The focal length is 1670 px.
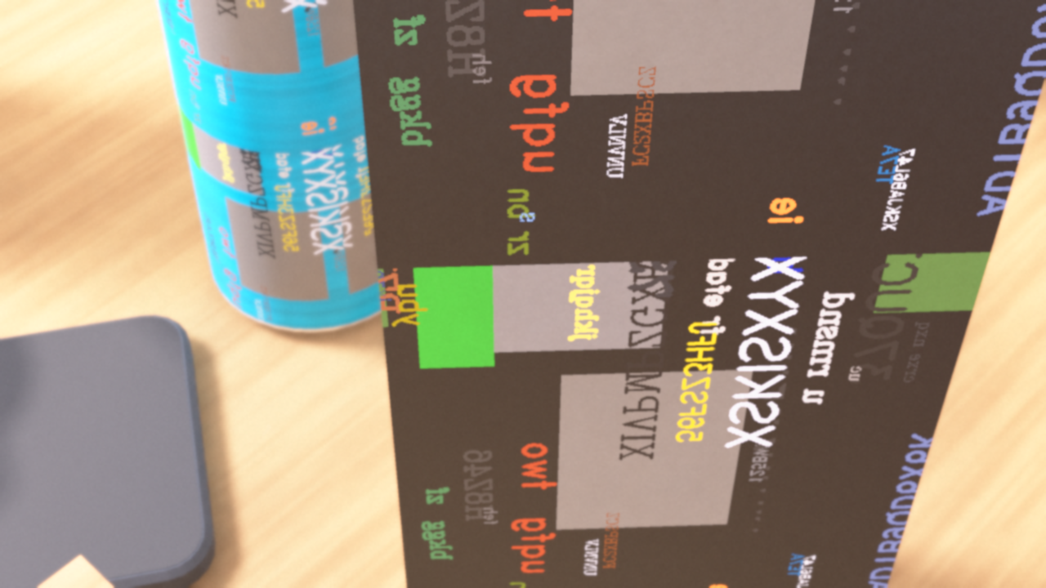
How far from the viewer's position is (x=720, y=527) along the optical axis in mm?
244

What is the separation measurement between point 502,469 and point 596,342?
0.029 meters

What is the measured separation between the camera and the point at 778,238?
198 mm

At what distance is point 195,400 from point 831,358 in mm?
203

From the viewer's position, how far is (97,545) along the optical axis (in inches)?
13.98

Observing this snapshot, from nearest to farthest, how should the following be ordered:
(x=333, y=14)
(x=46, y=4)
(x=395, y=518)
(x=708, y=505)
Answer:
(x=708, y=505), (x=333, y=14), (x=395, y=518), (x=46, y=4)

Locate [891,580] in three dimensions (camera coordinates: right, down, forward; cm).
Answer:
(7.9, 6.2, 36.0)

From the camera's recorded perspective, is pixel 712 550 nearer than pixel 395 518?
Yes

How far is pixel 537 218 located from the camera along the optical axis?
0.194 meters

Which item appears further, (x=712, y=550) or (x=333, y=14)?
(x=333, y=14)

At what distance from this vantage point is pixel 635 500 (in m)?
0.238

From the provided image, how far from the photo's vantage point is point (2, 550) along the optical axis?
1.162ft

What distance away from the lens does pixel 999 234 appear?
42.8 centimetres

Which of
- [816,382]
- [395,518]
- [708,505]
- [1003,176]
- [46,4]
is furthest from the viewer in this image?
[46,4]

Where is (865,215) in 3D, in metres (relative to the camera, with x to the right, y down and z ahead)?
(0.040, -0.009, 0.196)

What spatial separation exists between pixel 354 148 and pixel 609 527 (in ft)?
0.472

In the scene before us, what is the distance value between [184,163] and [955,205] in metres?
0.287

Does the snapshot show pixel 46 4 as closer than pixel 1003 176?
No

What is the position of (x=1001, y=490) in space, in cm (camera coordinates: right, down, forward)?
(10.7, 4.4, 37.5)

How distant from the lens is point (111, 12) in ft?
1.596

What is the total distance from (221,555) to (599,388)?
16.9 cm

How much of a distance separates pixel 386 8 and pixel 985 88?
6.5 centimetres

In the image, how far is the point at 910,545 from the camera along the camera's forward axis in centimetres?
36.6
